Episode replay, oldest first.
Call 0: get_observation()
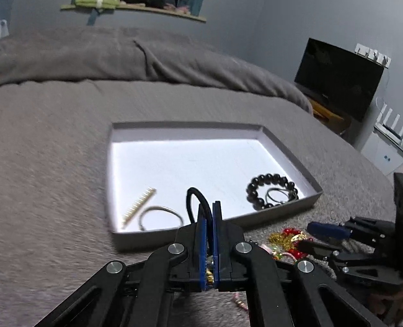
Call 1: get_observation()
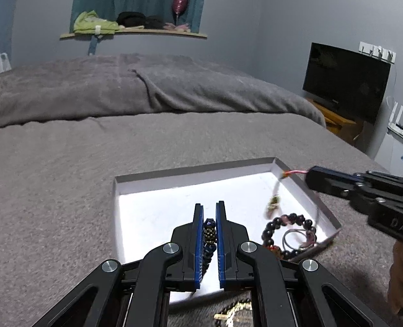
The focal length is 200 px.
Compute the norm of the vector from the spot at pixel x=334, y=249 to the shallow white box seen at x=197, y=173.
251 millimetres.
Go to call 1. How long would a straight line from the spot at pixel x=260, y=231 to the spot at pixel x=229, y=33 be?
2381 millimetres.
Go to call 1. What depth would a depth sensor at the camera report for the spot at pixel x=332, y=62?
1109 millimetres.
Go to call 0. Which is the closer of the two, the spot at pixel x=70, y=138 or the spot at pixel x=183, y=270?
The spot at pixel x=183, y=270.
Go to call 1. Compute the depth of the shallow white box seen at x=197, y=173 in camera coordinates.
320 millimetres.
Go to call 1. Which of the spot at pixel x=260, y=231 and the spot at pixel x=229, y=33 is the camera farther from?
The spot at pixel x=229, y=33.
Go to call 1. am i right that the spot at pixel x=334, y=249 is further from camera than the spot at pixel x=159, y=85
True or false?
False.
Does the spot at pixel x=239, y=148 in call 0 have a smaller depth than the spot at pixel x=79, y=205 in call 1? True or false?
False.
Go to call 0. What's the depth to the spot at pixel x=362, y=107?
966 millimetres.
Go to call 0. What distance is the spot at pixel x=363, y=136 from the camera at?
1052 millimetres.
